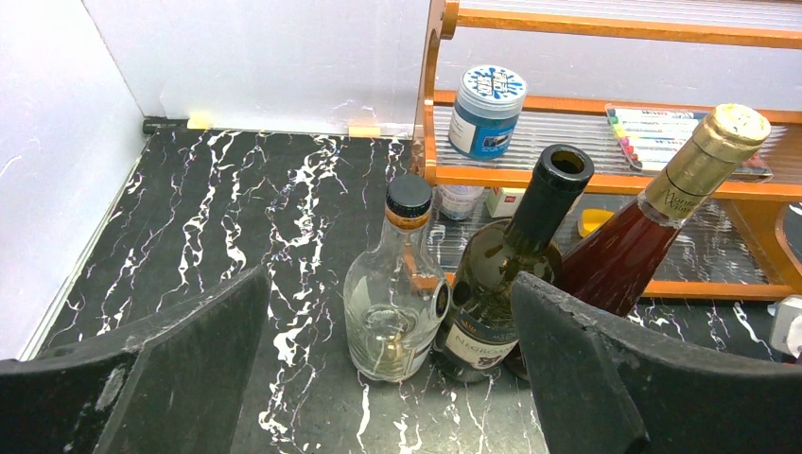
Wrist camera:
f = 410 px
1. Starting from the centre of the picture, which direction leads away from the dark wine bottle at (611, 264), left or right?
left
2. If each object's y is its pixel distance from the top edge of the image, which is farther from zero, the blue-lidded jar or the dark wine bottle at (611, 264)?
the dark wine bottle
